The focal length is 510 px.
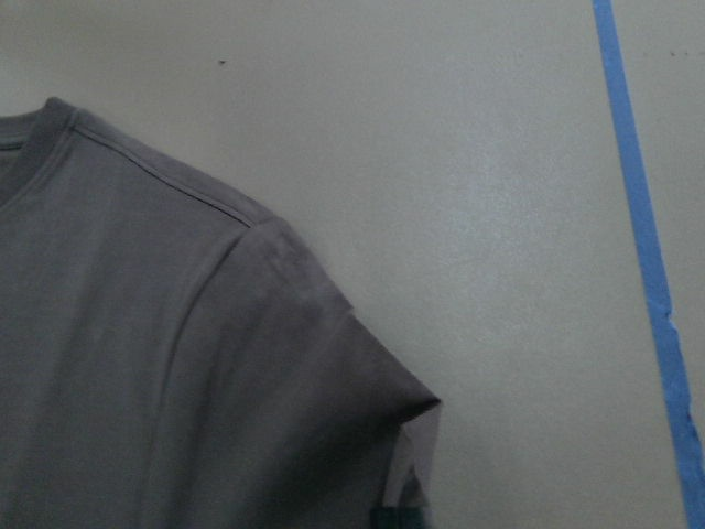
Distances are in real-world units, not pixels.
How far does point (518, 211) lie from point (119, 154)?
0.681 feet

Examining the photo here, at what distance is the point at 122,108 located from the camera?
11.33 inches

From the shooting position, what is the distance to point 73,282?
24.1cm

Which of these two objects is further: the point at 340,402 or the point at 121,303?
the point at 121,303

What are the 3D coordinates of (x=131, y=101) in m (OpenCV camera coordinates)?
(-0.127, -0.092, 0.290)

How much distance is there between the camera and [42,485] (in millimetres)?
202

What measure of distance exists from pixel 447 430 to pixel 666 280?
0.115 m

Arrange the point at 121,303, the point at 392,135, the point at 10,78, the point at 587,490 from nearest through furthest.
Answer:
the point at 587,490, the point at 121,303, the point at 392,135, the point at 10,78

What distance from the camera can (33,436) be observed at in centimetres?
21.1

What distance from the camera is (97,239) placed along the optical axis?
250mm

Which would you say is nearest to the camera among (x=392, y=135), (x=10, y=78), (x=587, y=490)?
(x=587, y=490)

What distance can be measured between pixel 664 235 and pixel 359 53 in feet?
0.606

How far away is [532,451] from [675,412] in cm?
5.8

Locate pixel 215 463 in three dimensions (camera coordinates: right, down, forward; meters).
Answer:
(-0.055, 0.079, 0.200)

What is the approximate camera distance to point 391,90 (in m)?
0.277

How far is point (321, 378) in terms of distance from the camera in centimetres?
21.2

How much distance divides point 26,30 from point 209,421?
28.6 centimetres

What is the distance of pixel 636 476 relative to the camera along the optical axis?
187mm

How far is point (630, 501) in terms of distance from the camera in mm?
183

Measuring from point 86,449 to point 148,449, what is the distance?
0.026m

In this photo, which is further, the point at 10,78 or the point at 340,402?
the point at 10,78

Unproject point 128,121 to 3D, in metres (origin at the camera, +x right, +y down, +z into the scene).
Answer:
(-0.126, -0.079, 0.284)

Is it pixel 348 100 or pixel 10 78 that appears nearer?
pixel 348 100
